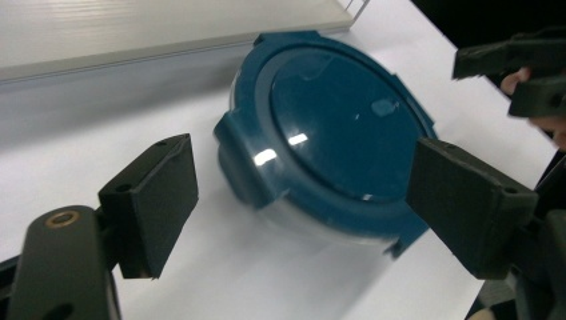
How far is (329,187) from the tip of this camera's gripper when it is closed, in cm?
3.7

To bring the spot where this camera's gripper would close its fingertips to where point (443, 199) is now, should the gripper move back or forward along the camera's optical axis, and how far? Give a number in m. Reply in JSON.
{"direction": "back", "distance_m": 0.025}

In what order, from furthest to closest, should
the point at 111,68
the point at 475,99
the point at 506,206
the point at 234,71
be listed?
the point at 475,99 → the point at 234,71 → the point at 111,68 → the point at 506,206

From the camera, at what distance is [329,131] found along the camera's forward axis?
0.161 metres

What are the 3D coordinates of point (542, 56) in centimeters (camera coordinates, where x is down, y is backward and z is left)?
(-7.9, -21.9, -19.7)

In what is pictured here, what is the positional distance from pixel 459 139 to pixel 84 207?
15.13 inches

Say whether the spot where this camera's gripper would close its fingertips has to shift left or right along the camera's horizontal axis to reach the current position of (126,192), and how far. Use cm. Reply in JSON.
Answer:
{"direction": "left", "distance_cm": 4.7}

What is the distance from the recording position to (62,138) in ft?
0.563

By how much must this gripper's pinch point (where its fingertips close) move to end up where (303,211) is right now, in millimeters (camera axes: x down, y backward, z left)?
(22, -23, 0)

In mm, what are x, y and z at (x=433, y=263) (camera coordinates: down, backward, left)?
(85, -238, -124)

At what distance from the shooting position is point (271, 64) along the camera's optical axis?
0.173m

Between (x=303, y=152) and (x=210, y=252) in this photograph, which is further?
(x=210, y=252)

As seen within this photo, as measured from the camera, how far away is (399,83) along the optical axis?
0.217 metres

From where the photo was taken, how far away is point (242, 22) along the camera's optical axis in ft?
0.891

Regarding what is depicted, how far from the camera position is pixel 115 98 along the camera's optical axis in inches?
7.80

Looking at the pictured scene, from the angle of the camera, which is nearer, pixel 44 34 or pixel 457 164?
pixel 457 164

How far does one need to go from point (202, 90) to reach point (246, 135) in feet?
0.373

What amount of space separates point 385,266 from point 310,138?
0.129 m

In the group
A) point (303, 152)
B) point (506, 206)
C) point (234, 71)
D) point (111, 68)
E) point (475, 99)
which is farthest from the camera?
point (475, 99)

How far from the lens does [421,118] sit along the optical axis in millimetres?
206

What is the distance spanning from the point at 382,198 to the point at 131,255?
0.122 metres

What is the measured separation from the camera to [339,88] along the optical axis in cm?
18.4

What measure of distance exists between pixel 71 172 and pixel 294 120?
130 millimetres

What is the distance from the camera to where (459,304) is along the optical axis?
0.229 m

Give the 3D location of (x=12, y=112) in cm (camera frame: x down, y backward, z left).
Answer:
(-2.8, -16.8, 15.8)

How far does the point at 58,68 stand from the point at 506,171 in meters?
0.460

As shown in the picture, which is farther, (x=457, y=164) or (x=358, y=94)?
(x=358, y=94)
